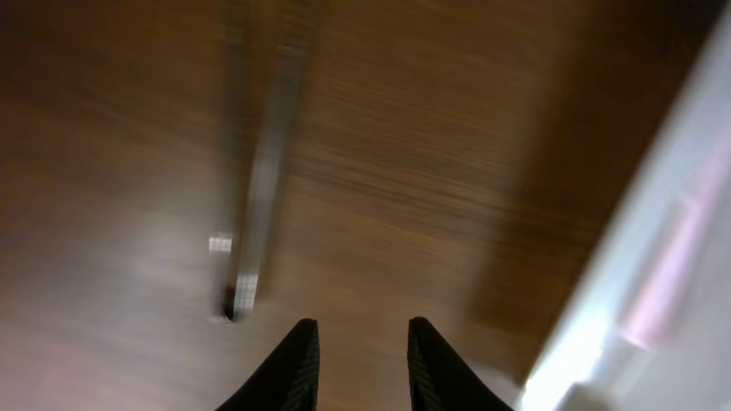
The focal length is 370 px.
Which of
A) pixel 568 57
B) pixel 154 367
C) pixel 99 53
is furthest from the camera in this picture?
pixel 154 367

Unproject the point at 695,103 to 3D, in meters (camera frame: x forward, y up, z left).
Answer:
(0.182, 0.051, -0.163)

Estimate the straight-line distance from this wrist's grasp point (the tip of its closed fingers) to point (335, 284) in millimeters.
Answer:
160

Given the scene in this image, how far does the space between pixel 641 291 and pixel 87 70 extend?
1.193 ft

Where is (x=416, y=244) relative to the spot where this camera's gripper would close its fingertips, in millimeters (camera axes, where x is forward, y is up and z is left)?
(137, 10, -32)

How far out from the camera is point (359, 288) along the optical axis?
250 mm

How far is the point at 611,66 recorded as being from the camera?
182mm

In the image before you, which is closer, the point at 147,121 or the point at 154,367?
the point at 147,121

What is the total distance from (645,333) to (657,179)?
100 mm

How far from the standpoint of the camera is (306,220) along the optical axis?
239 mm

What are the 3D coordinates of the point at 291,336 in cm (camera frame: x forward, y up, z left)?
(8.2, -2.9, 1.7)

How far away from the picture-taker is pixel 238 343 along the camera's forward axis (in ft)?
0.94

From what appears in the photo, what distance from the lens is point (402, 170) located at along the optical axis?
0.714ft

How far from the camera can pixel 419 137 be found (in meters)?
0.21

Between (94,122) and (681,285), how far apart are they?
37.6 centimetres

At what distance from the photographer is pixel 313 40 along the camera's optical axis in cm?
20.0

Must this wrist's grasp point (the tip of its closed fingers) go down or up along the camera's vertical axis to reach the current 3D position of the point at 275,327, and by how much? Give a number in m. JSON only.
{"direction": "down", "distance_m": 0.056}

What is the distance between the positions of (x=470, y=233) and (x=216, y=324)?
20.1cm

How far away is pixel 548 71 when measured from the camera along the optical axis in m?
0.19

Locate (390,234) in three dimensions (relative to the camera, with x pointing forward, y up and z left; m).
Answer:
(0.233, -0.018, -0.015)

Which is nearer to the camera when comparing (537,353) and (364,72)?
(364,72)

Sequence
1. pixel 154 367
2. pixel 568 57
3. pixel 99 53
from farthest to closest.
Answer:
pixel 154 367, pixel 99 53, pixel 568 57

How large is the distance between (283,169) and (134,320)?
18.9cm

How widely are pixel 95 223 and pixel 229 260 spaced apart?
0.10 m

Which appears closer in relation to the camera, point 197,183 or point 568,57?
point 568,57

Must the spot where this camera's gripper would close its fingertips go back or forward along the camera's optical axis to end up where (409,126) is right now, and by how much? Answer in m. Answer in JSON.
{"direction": "forward", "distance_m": 0.113}

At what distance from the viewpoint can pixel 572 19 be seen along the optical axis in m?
0.18
